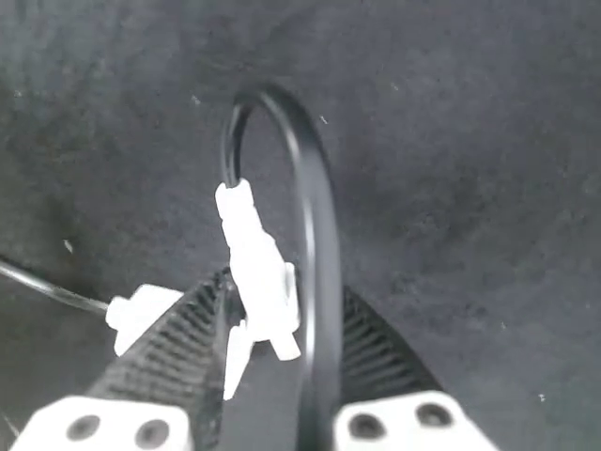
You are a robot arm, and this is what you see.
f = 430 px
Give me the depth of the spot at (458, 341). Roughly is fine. 17 centimeters.
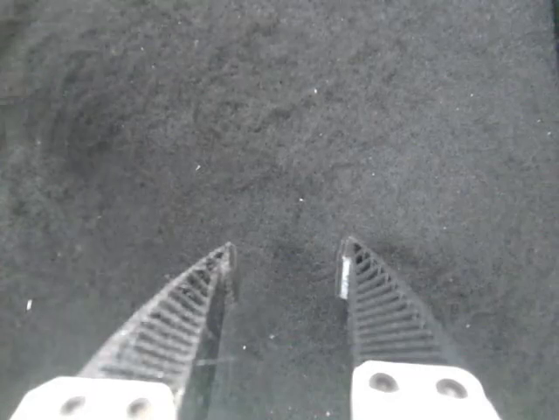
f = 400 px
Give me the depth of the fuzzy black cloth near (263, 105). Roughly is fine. 15 centimeters.
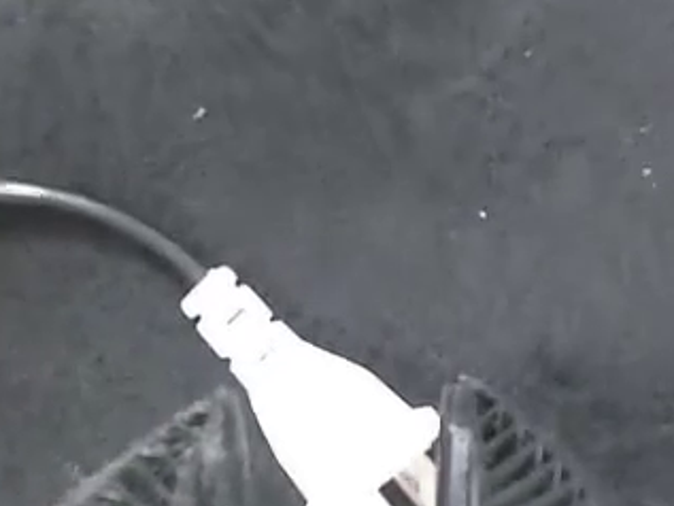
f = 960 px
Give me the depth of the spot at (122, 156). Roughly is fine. 14 centimeters.
